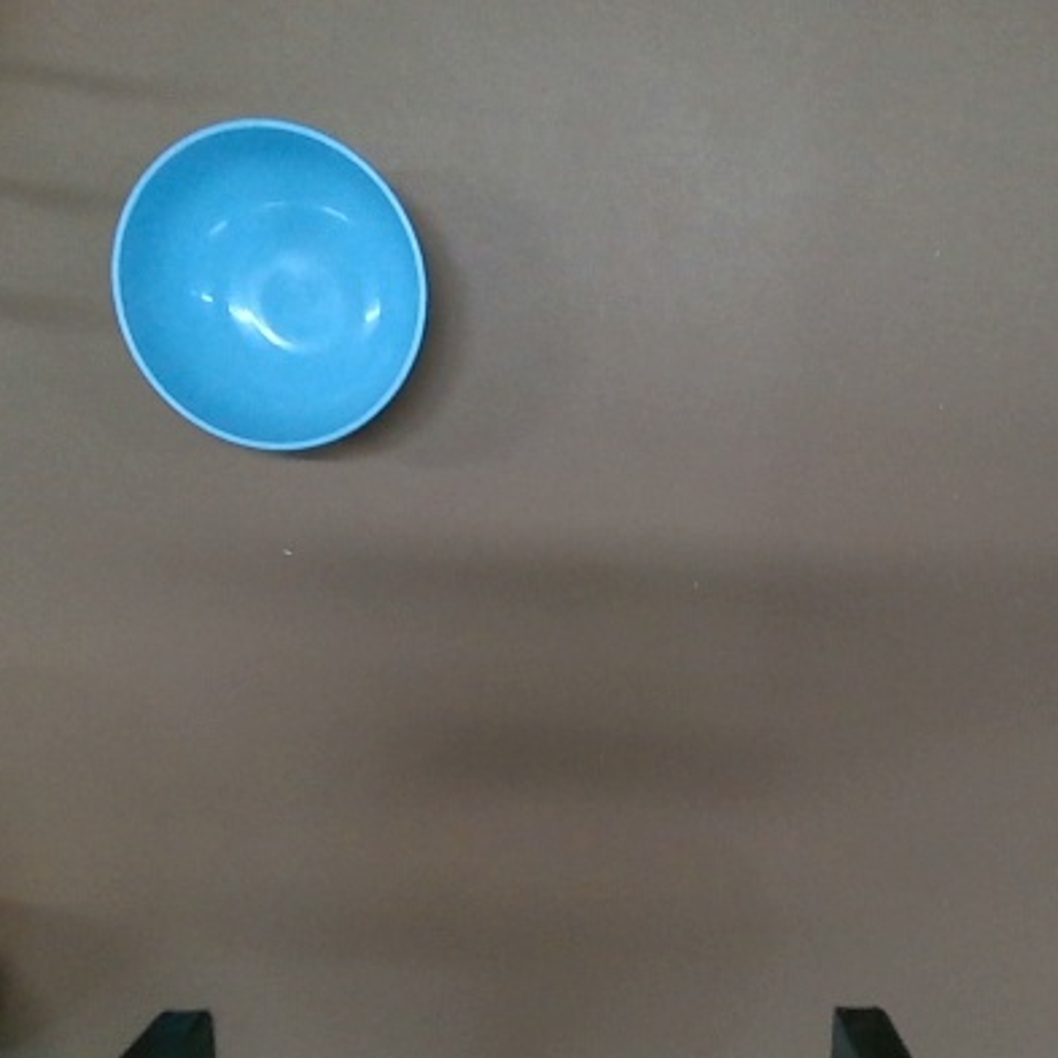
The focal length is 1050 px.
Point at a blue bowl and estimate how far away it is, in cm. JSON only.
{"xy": [270, 286], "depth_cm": 47.7}
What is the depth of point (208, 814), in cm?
56.0
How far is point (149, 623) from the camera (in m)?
0.532
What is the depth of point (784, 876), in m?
0.564
